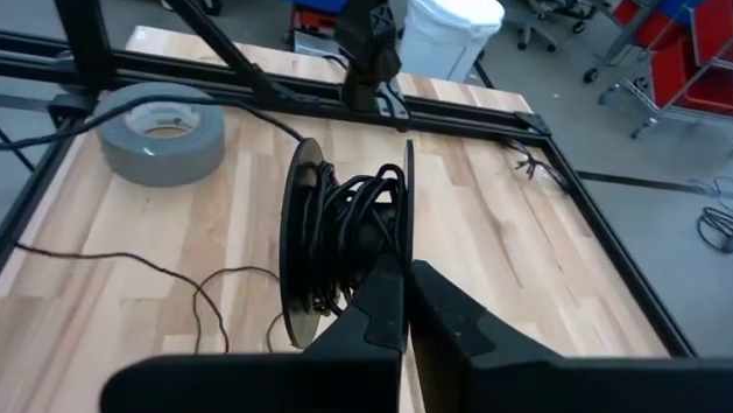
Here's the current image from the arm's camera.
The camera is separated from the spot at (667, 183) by 237 cm.
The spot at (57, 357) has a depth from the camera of 30 cm.
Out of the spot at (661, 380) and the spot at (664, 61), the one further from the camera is the spot at (664, 61).
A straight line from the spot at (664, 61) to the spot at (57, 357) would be 346 cm long.
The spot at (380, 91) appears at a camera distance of 61 cm.
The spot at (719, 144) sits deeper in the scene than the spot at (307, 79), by 238 cm.
